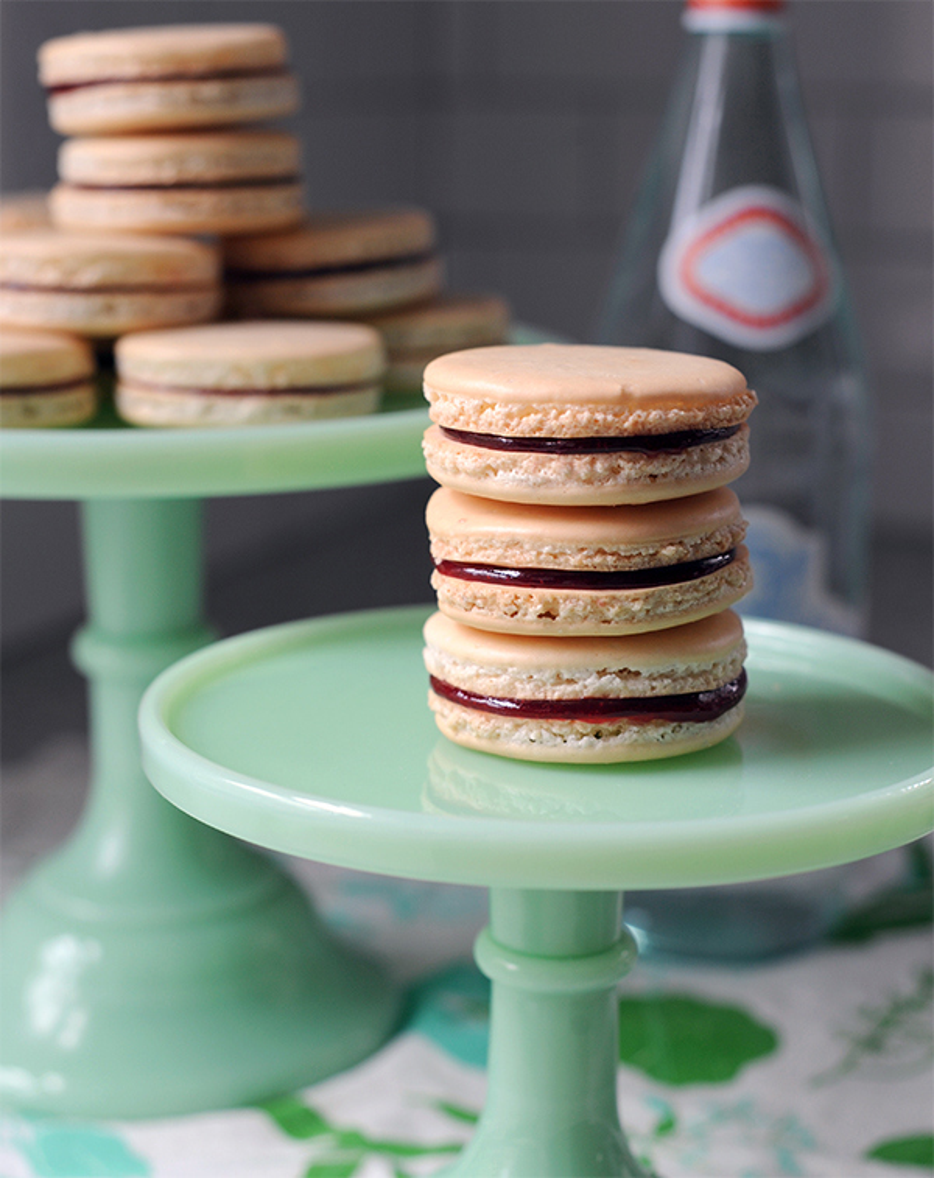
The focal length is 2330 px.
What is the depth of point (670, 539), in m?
0.32
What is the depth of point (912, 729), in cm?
34.2
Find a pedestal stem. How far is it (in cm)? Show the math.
Position in the image: (117, 683)
Edges: (123, 904), (142, 500)
Size in the image = sqrt((142 - 123)^2 + (904 - 500)^2) = 404 px
Actual size: about 8.8 cm
Depth = focal length * actual size / size in the image = 2330 * 8.8 / 404 = 50.8 cm
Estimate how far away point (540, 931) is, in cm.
36.5
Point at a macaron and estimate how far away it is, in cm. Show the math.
Position in the image: (586, 422)
Edges: (433, 419), (747, 425)
Size in the image = sqrt((747 - 433)^2 + (425 - 419)^2) = 314 px
Actual size: about 4.3 cm
Depth = focal length * actual size / size in the image = 2330 * 4.3 / 314 = 31.9 cm
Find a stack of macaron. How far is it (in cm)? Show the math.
Position in the image: (586, 550)
Edges: (582, 347), (592, 761)
Size in the image = sqrt((592 - 582)^2 + (761 - 347)^2) = 414 px
Actual size: about 5.8 cm
Depth = focal length * actual size / size in the image = 2330 * 5.8 / 414 = 32.6 cm
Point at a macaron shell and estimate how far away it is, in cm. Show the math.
Position in the image: (584, 472)
Edges: (428, 472), (743, 472)
Size in the image = 743 - 428 = 315 px
Actual size: about 4.3 cm
Depth = focal length * actual size / size in the image = 2330 * 4.3 / 315 = 31.8 cm
